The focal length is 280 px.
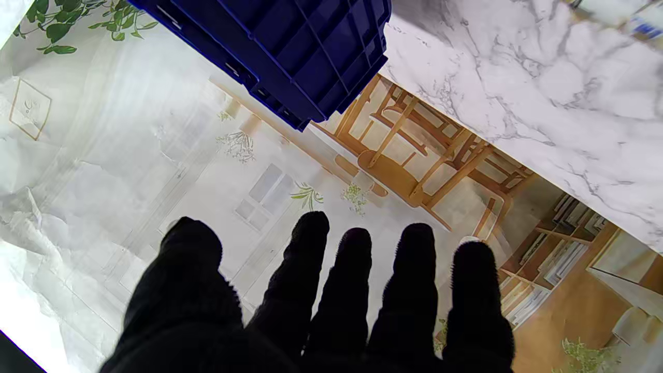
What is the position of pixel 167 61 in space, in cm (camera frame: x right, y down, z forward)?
(-36.3, -31.3, 64.4)

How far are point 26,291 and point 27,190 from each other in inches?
10.20

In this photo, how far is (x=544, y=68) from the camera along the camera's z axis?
0.21 meters

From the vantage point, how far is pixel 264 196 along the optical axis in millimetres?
668

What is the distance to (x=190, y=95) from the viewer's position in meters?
0.67

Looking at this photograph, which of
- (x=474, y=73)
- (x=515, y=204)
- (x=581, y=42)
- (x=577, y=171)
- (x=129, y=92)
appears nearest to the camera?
(x=581, y=42)

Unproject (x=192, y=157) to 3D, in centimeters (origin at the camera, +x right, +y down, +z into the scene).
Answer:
(-32.1, -9.8, 68.4)

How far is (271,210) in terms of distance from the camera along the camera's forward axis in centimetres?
66.4

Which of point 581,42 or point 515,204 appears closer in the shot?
point 581,42

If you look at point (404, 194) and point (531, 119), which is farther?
point (404, 194)

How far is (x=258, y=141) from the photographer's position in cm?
67.5

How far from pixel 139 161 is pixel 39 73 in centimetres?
33.4

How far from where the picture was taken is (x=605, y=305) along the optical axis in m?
0.59

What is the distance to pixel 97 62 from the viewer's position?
0.66 m

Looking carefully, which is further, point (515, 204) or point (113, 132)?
point (113, 132)

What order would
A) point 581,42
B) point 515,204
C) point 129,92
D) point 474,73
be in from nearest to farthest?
point 581,42, point 474,73, point 515,204, point 129,92

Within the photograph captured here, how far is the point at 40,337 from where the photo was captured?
69.5 centimetres

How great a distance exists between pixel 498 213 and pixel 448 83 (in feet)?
1.36

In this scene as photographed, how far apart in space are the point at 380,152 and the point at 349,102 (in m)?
0.40

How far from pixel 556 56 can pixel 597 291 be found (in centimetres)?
64.9

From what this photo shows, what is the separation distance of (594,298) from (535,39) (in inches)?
26.26

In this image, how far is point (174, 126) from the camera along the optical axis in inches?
27.09

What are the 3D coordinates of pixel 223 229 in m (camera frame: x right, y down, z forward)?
(-0.240, 0.073, 0.667)
